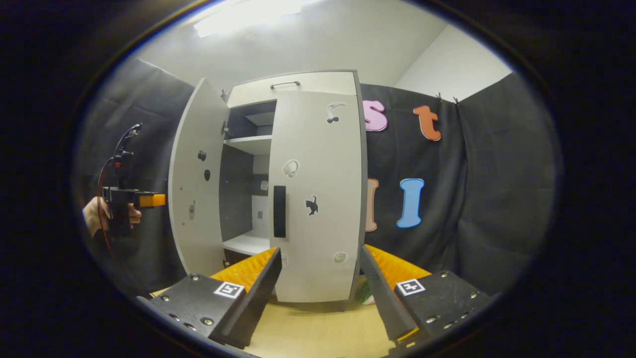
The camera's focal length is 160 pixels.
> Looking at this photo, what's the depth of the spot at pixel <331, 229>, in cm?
43.0
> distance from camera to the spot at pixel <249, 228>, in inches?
29.1
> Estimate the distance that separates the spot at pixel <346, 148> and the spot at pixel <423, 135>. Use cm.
66.6
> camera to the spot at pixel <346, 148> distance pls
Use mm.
440
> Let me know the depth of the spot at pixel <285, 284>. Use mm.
424
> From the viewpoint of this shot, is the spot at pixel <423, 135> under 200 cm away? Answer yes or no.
yes
